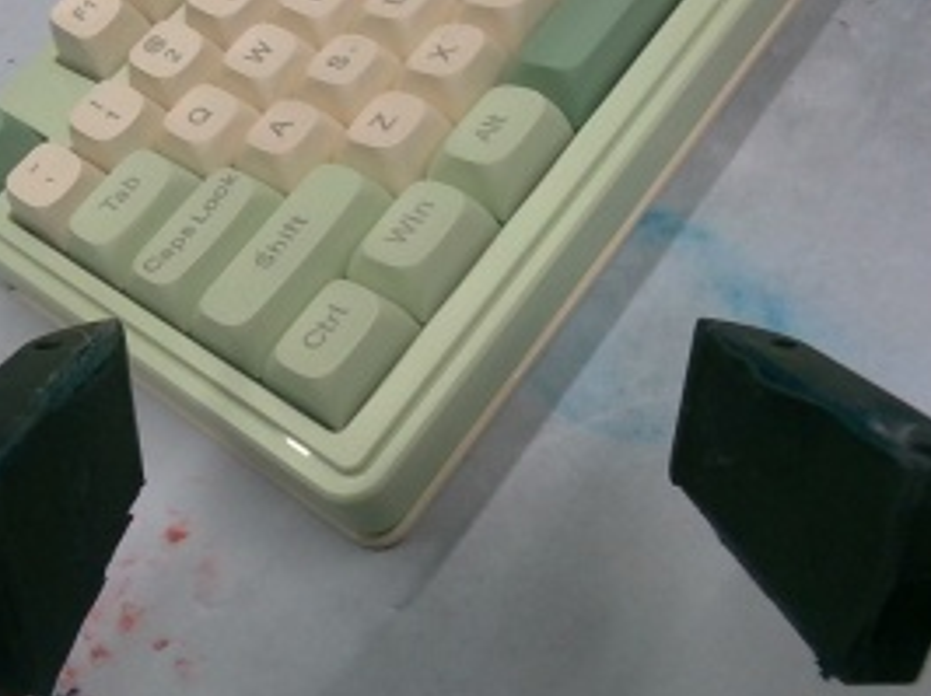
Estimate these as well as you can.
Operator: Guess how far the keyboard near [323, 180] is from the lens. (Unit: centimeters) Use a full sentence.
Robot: The z-distance from the camera to the keyboard near [323, 180] is 13.7 cm.
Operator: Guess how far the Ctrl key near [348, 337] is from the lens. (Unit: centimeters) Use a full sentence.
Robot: The z-distance from the camera to the Ctrl key near [348, 337] is 12.2 cm.
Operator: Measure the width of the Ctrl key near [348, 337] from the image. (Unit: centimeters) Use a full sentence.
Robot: A gripper closing on the Ctrl key near [348, 337] needs an opening of about 1.7 cm.
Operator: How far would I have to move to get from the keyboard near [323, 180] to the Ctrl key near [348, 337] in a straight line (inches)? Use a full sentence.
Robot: The segment joining the keyboard near [323, 180] and the Ctrl key near [348, 337] has a length of 1.3 in.
